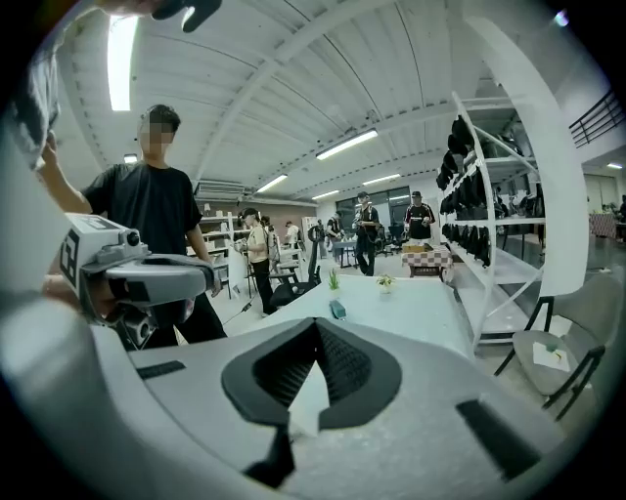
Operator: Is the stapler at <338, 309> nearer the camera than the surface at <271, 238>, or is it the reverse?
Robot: stapler at <338, 309>
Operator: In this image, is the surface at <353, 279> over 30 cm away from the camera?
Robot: yes
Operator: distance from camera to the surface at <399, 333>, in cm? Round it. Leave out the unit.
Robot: 35
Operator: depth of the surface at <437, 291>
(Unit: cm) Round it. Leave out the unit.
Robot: 51
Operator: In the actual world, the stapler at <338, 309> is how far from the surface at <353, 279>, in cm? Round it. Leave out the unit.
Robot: 44
